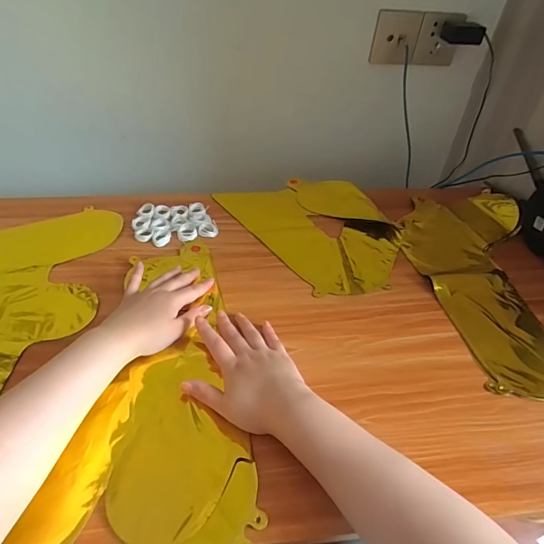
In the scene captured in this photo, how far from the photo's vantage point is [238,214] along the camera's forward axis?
0.680 m

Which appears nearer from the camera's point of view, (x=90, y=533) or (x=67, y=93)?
(x=90, y=533)

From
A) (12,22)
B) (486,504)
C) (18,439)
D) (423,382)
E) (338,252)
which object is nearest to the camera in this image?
(18,439)

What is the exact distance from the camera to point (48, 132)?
2.868 feet

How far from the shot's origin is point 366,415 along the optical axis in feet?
1.425

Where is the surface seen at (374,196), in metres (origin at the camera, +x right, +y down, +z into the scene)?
(0.193, -0.143, 0.743)

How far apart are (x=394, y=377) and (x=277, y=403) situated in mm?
160

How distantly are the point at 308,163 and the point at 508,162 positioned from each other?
15.71 inches

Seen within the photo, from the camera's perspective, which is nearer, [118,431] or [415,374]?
[118,431]

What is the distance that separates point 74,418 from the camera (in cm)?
36.7

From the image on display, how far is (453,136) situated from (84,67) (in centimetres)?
84.1

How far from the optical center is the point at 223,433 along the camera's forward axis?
1.338 ft

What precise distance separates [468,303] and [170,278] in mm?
424

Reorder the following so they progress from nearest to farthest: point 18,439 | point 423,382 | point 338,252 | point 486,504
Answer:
point 18,439 → point 486,504 → point 423,382 → point 338,252

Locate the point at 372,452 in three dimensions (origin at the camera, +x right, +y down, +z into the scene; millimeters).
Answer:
(88, 157, 340)

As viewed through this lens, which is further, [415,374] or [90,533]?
[415,374]

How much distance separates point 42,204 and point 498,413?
2.504 ft

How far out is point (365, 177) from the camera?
0.869 metres

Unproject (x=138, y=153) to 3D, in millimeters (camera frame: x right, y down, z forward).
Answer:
(-319, -284, 935)

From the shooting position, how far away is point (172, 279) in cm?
54.3

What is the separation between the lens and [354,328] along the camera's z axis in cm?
51.3

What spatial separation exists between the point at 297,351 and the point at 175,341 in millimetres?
153

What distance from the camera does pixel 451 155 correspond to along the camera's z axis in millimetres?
913
